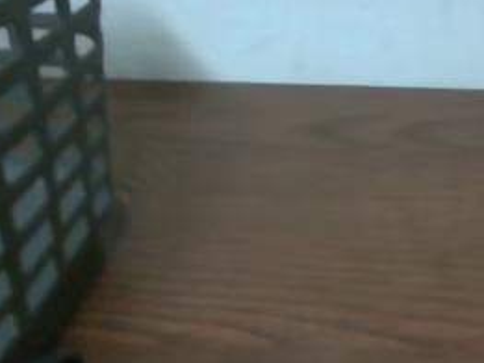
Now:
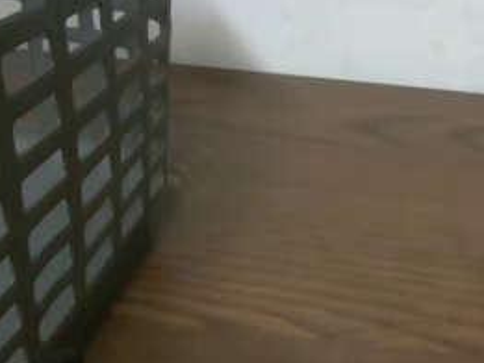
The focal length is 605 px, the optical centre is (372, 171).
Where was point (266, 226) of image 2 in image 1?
[220, 237]
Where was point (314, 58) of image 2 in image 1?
[263, 64]
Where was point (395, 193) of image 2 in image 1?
[350, 193]
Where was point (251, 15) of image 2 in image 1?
[196, 25]
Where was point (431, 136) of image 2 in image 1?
[384, 133]
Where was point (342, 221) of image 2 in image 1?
[297, 225]
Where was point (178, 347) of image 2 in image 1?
out of view
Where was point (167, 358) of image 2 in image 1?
out of view
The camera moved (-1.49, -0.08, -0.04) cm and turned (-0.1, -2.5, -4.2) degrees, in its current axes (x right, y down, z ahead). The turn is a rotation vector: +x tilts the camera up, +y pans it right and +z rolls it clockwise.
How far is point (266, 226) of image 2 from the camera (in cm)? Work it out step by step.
Same point in image 1: (220, 237)
Lens distortion: small
With the camera's turn undone = (220, 237) rotated by (0.1, 2.5, 4.2) degrees = (243, 225)
Parallax in x = 243 - 266 = -23 px
Pixels from centre = 243 - 372 = -129 px
Depth = (focal length * move right - pixels from centre * move ahead) / parallax = (605 * (-1.49) - (-129) * (-0.04)) / (-23) = (-901.45 - 5.16) / (-23) = -906.61 / (-23) = 39.4 cm
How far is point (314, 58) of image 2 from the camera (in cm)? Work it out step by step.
Same point in image 1: (263, 64)
Lens distortion: small
With the camera's turn undone = (263, 64) rotated by (0.1, 2.5, 4.2) degrees = (298, 57)
Parallax in x = 298 - 314 = -16 px
Pixels from centre = 298 - 372 = -74 px
Depth = (focal length * move right - pixels from centre * move ahead) / parallax = (605 * (-1.49) - (-74) * (-0.04)) / (-16) = (-901.45 - 2.96) / (-16) = -904.41 / (-16) = 56.5 cm
